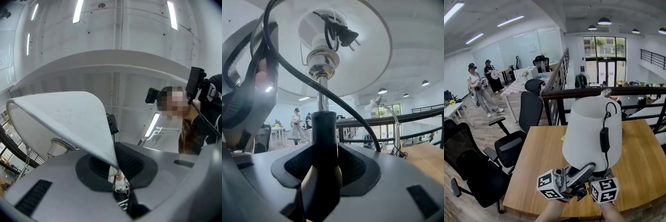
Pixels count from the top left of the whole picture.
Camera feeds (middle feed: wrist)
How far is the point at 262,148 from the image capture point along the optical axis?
667 millimetres

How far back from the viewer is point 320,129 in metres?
0.09

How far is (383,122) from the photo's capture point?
0.67 metres

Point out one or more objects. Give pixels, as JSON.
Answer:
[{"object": "plug", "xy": [346, 35]}, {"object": "shade", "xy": [362, 58]}]

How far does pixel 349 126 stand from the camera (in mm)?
825

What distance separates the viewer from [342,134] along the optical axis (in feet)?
2.82

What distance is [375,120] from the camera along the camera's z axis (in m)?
0.70
